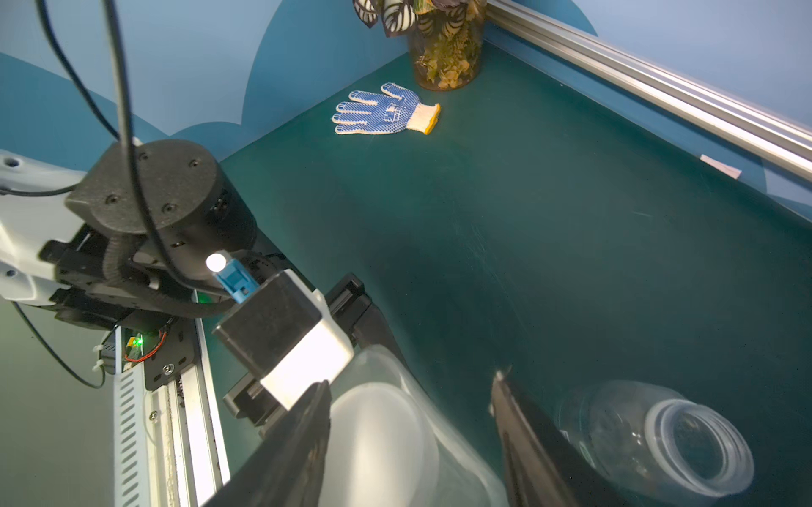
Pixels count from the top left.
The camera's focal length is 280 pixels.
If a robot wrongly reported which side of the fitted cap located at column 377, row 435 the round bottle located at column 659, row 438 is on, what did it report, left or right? left
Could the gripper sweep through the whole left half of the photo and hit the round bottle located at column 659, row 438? no
